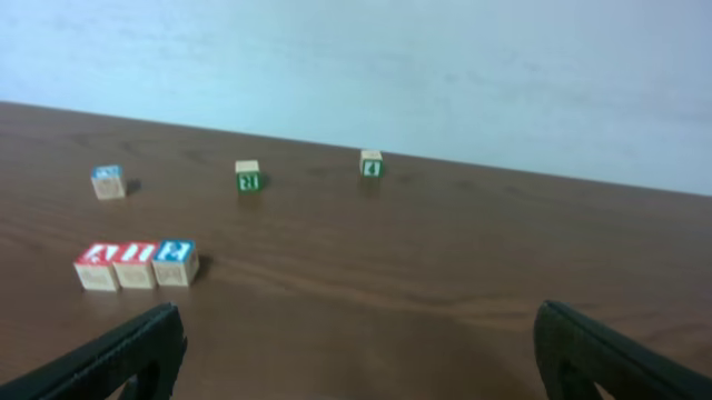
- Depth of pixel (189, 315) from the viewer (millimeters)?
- Looking through the camera, pixel (189, 315) is about 307 mm away.
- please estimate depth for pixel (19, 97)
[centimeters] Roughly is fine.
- Relative to the camera, pixel (19, 97) sits at a depth of 72 cm.
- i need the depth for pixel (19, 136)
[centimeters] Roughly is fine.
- From the lens, pixel (19, 136) is about 56 cm away.
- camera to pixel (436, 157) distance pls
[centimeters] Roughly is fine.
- The camera sees pixel (436, 157) at a depth of 63 cm.
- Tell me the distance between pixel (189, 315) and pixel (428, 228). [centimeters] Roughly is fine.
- Between pixel (189, 315) and pixel (428, 228), the distance is 28 cm.
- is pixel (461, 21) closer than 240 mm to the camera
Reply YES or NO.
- NO
